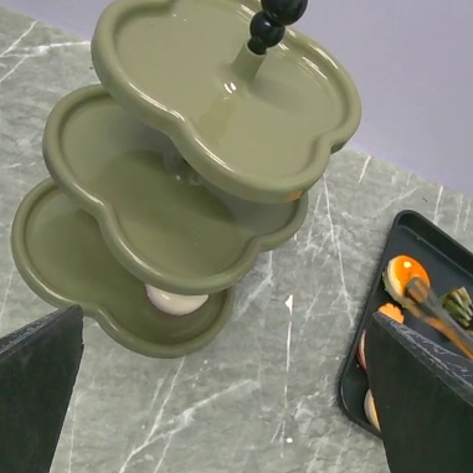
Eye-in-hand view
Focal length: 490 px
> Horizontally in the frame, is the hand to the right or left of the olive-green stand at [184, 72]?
right
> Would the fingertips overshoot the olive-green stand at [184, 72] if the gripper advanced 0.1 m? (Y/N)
N
